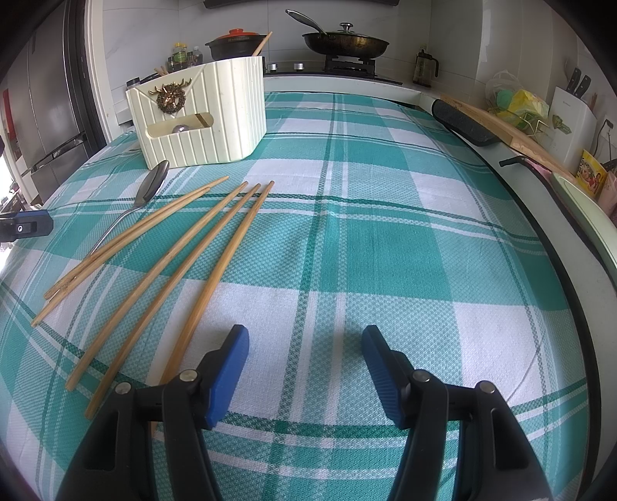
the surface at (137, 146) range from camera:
35 cm
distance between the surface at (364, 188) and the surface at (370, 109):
37 cm
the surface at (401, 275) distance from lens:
15 cm
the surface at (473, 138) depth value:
29 cm
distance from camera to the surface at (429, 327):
12 cm
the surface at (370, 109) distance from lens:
44 cm
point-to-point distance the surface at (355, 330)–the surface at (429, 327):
5 cm
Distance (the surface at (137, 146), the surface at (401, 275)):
52 cm
